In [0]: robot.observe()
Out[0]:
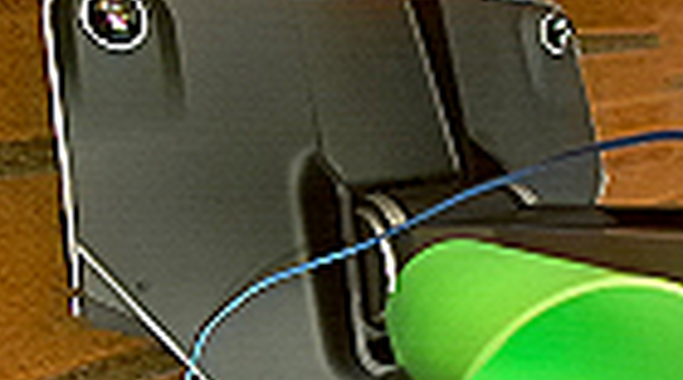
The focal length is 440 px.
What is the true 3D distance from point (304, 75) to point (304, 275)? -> about 7.9 inches
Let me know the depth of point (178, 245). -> about 15.0 inches
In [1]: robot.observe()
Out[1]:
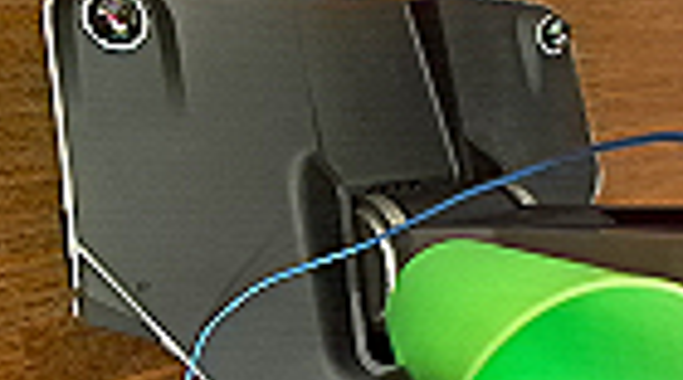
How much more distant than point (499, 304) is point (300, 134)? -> about 12.6 inches
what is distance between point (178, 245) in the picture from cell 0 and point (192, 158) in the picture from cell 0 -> about 3.1 inches
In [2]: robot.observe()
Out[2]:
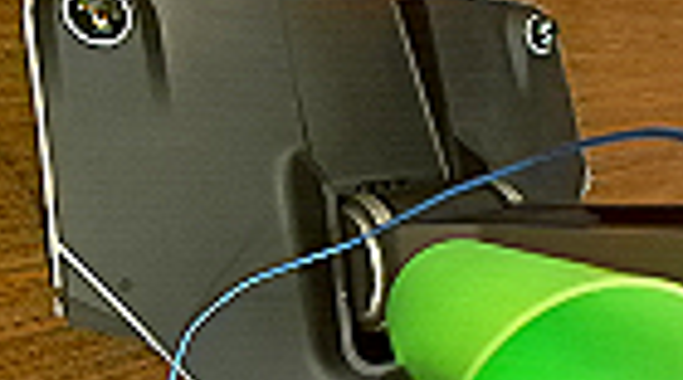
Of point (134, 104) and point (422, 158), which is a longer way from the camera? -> point (422, 158)
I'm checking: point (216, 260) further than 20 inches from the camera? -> no
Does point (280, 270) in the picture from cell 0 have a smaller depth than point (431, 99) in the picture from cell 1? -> yes
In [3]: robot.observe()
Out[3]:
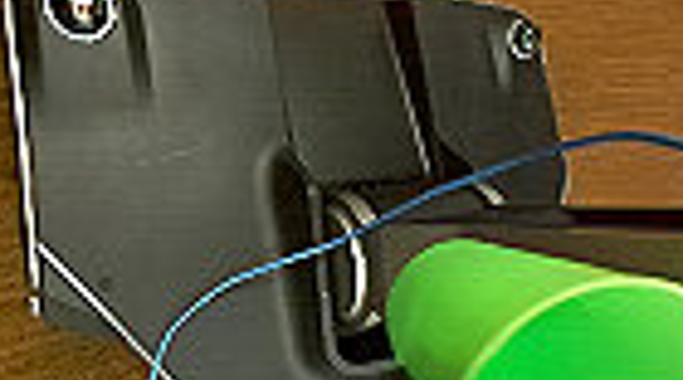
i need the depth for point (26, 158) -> about 13.7 inches
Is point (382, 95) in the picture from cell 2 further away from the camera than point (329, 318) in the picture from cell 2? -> yes
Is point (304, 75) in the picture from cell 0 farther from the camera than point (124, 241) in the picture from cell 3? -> yes
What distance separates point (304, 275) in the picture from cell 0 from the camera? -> about 16.1 inches
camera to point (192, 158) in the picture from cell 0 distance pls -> about 15.7 inches
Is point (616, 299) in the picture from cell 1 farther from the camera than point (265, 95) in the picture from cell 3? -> no
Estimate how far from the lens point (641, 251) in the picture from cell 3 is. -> about 7.1 inches
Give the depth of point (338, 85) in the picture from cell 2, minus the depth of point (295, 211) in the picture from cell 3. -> 4.0 inches
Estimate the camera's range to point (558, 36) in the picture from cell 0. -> about 23.7 inches
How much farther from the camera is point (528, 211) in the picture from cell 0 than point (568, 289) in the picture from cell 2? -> 7.9 inches
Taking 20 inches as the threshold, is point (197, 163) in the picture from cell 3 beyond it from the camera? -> no
